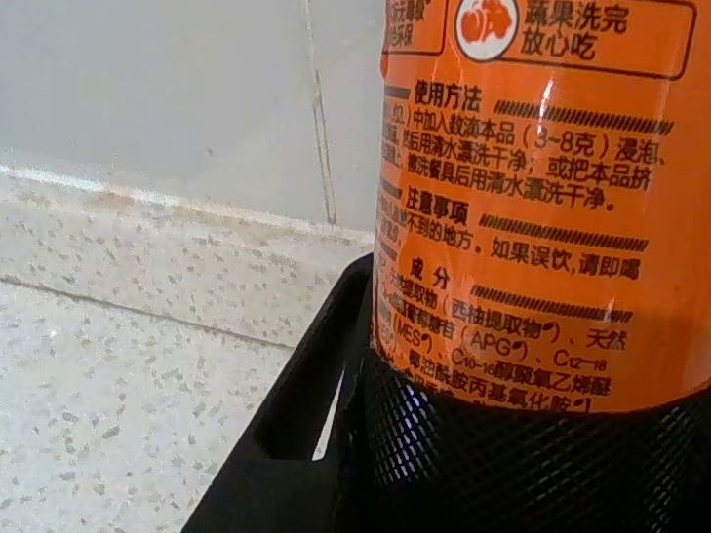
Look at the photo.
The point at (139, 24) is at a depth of 217 millimeters.
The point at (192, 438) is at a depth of 208 millimeters.
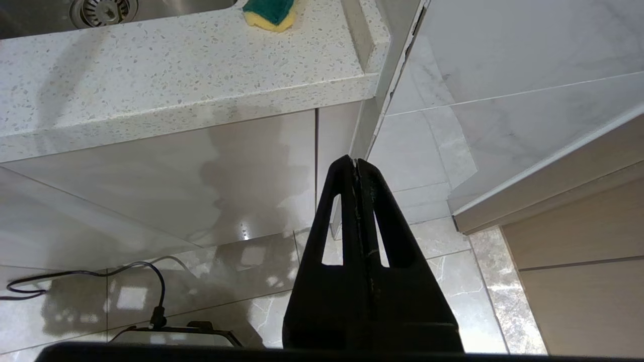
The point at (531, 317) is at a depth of 943 millimeters.
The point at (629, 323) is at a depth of 649 millimeters.
